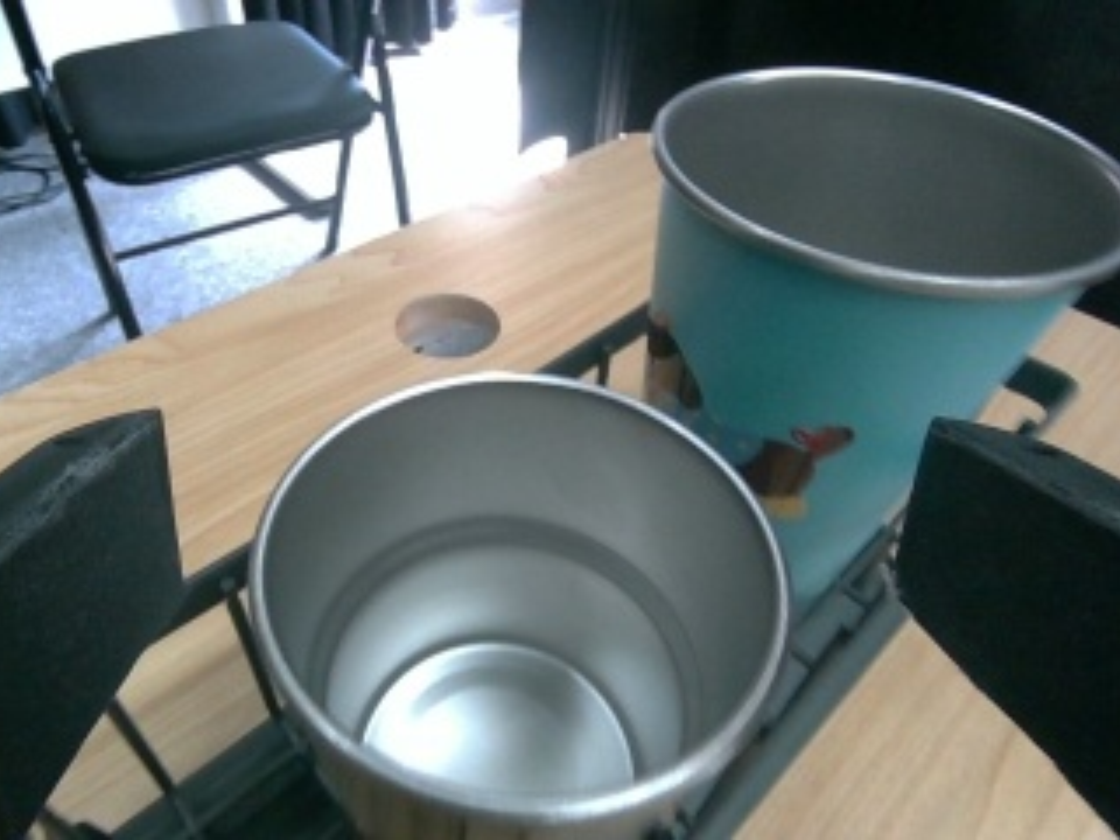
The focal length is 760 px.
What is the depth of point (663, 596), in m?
0.14
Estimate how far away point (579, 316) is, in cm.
36.8
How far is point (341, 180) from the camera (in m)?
1.30
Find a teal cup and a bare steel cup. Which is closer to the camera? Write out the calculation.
Teal cup: at (880, 299), depth ≈ 11.8 cm
Bare steel cup: at (519, 607), depth ≈ 16.1 cm
Comparison: 11.8 < 16.1
Closer: teal cup
